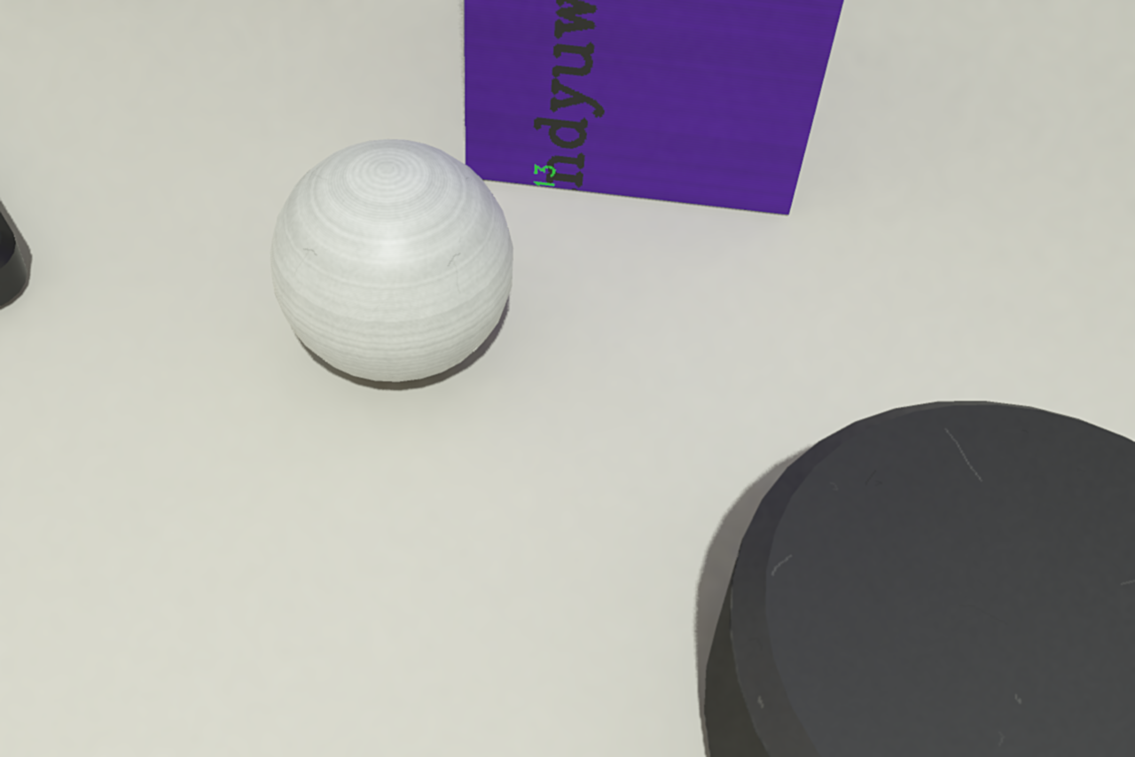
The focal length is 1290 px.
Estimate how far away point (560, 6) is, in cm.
24.1
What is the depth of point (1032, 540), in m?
0.183
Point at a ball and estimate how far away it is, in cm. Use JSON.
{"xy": [391, 260], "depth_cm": 20.8}
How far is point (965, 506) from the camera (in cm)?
18.6
